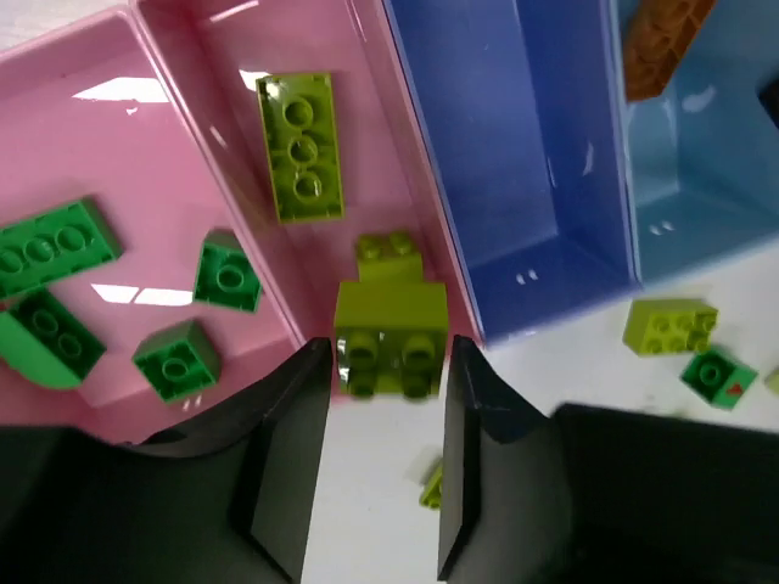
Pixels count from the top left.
* **the yellow-green lego seen at x=391, y=323 measured width:** 3 centimetres
* **closer to viewer the yellow-green lego seen at x=391, y=323 vs the pink bin seen at x=128, y=108:** the yellow-green lego
* **3D dist the bare darker blue bin seen at x=513, y=78 to the orange-brown lego seen at x=666, y=24:** 7 centimetres
